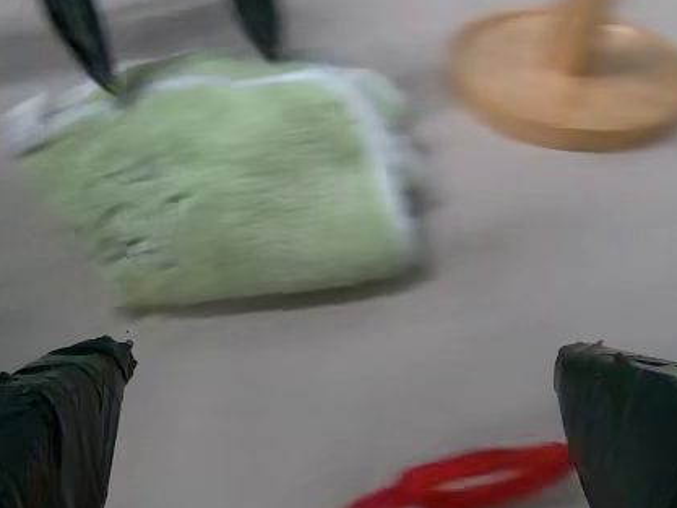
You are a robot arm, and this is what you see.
more distant of the spot at pixel (414, 469) / the spot at pixel (85, 228) = the spot at pixel (85, 228)
Distance (the spot at pixel (153, 266), the spot at pixel (127, 265)) = 0.01 m
distance from the spot at pixel (414, 469) to the spot at pixel (85, 228) = 0.16 m
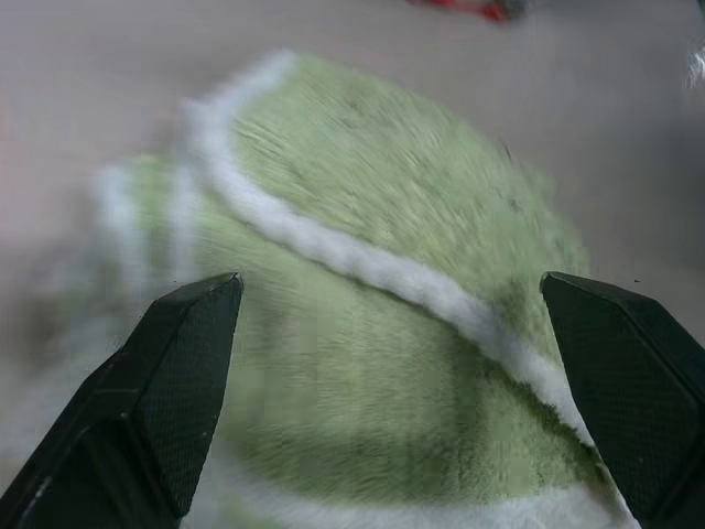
more distant of the spot at pixel (147, 229) / the spot at pixel (618, 371) = the spot at pixel (147, 229)
Distance (the spot at pixel (446, 302), the spot at pixel (147, 229)) = 0.08 m
distance from the spot at pixel (618, 371) to the spot at pixel (320, 316) = 0.07 m
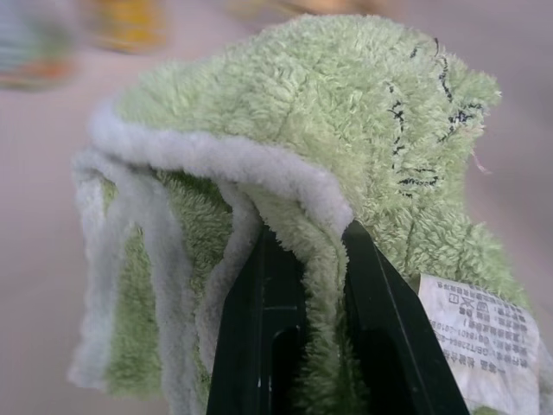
more distant of the spot at pixel (312, 137) / the spot at pixel (434, 77) = the spot at pixel (434, 77)
Distance (the spot at pixel (483, 93), the spot at pixel (490, 374)) = 0.08 m
distance from the spot at pixel (311, 158) to the spot at pixel (434, 77) = 0.06 m
